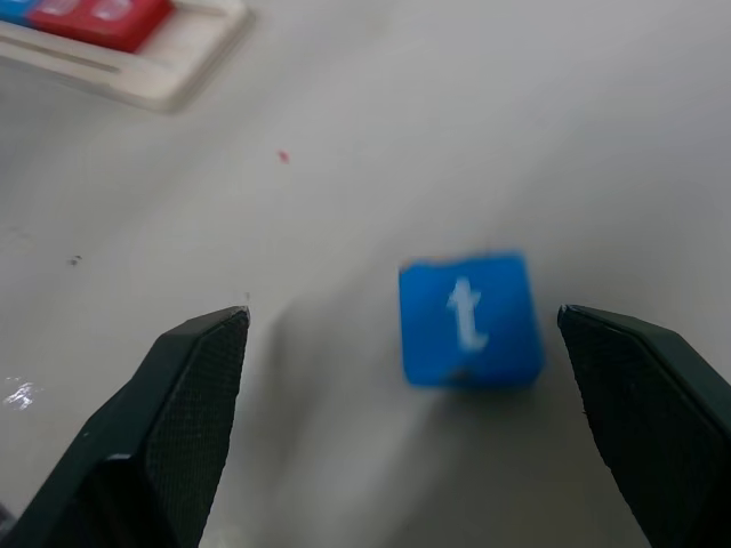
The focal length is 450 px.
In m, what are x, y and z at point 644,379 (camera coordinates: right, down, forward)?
(0.044, 0.016, 0.069)

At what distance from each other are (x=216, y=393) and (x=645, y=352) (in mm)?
71

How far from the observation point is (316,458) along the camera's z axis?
0.325ft

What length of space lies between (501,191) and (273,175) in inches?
2.66

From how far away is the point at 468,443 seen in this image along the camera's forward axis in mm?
95

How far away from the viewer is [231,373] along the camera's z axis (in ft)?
0.289

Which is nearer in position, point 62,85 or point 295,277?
point 295,277

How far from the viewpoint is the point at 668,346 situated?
7.0 cm

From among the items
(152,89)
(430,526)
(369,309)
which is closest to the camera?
(430,526)

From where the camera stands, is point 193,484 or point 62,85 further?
point 62,85

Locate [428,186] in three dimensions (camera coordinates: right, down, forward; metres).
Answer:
(0.019, -0.024, 0.126)

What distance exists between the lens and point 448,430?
97 mm

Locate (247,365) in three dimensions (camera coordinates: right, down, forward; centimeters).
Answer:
(-2.8, 2.3, 11.2)

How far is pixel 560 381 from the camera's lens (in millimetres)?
97

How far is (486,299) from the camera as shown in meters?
0.099

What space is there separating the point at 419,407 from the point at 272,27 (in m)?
0.151

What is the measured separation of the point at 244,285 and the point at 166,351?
0.052 meters

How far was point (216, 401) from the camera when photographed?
78 mm

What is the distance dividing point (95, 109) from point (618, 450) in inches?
7.73

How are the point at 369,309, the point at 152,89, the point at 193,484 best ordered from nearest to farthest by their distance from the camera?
the point at 193,484, the point at 369,309, the point at 152,89

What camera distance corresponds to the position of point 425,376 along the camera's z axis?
98 mm

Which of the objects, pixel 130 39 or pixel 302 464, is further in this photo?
pixel 130 39
